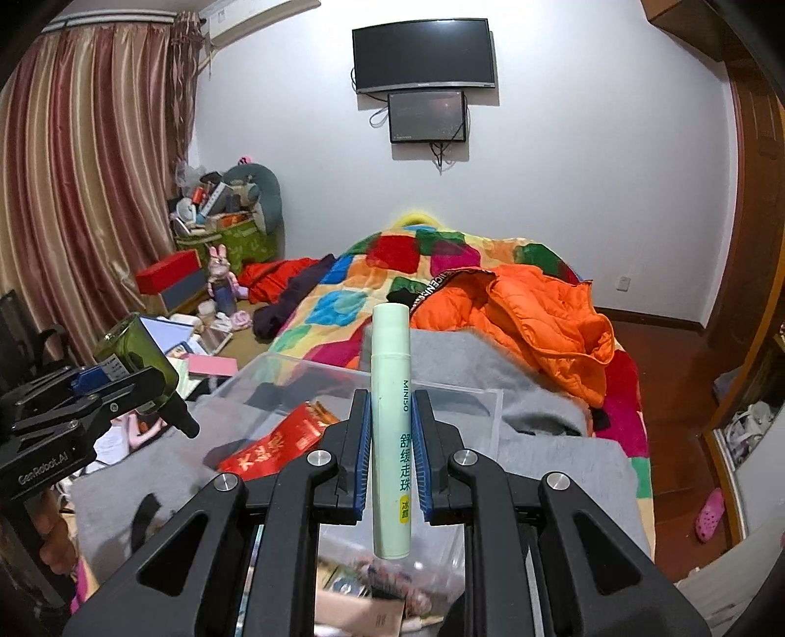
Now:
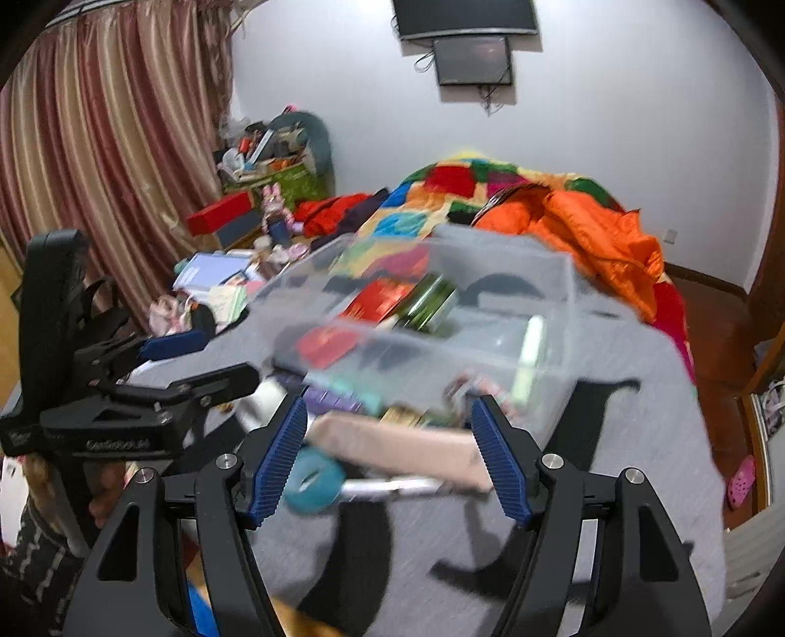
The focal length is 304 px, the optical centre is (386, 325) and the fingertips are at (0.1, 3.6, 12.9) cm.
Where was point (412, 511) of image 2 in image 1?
out of view
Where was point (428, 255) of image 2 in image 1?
[353, 379]
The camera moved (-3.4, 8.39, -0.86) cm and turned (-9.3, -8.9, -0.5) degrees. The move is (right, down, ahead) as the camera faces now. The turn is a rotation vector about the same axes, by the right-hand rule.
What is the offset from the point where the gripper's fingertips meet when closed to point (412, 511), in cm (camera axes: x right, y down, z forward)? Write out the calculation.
In image 1: out of view, so can't triangulate
Depth ≈ 15.4 cm
Right of the camera ≈ 1.5 cm
Down from the camera ≈ 11.0 cm
Offset = (right, down, depth) - fingertips = (1.5, 11.0, 15.4) - (0.1, 3.6, 12.9) = (1.4, 7.4, 2.5) cm
Is that point where the fingertips would close? no
